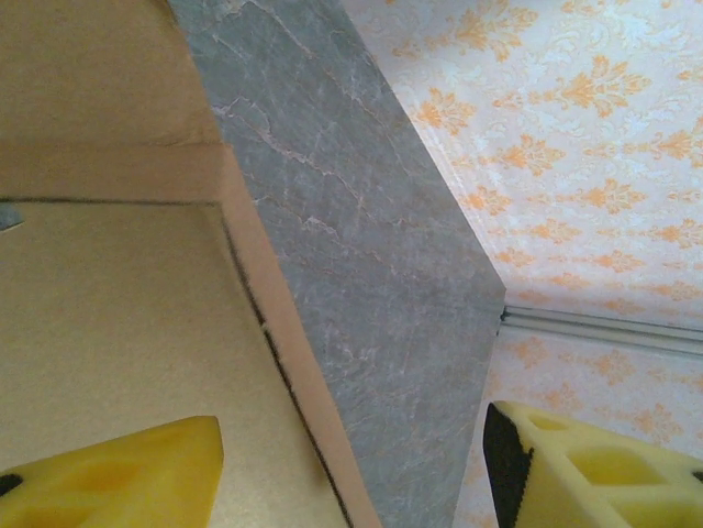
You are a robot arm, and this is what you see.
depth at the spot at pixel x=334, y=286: 33.4 centimeters
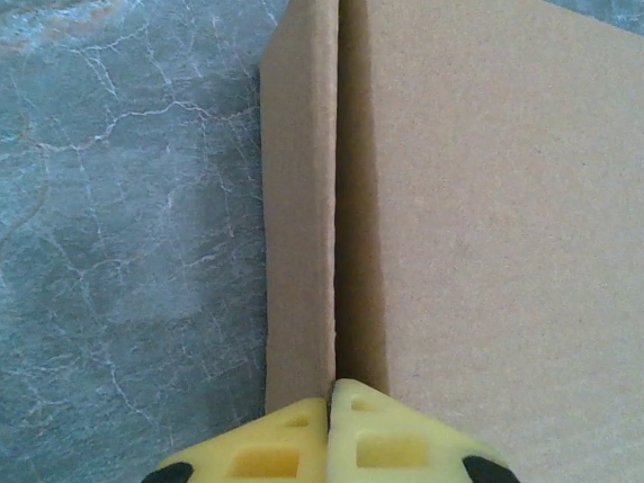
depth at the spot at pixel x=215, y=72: 13.5 centimeters
